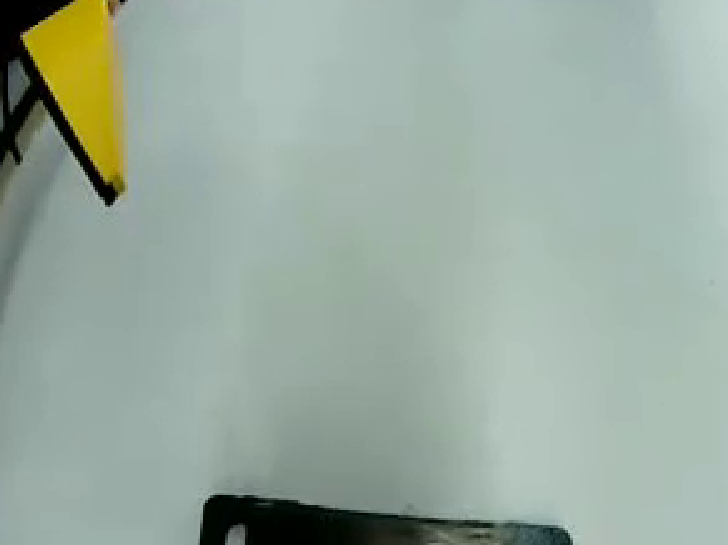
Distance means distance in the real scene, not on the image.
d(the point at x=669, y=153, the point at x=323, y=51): 8.1 inches
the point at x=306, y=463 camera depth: 7.5 inches
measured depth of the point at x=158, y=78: 12.1 inches
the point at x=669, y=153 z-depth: 10.1 inches
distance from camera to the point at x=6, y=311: 9.4 inches
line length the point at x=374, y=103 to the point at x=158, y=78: 5.6 inches
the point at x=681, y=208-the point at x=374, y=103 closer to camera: the point at x=681, y=208
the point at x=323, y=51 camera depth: 11.9 inches
